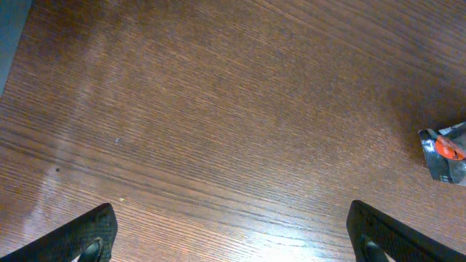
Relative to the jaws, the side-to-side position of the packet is 164 mm to the right.
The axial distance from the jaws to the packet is 89 mm.
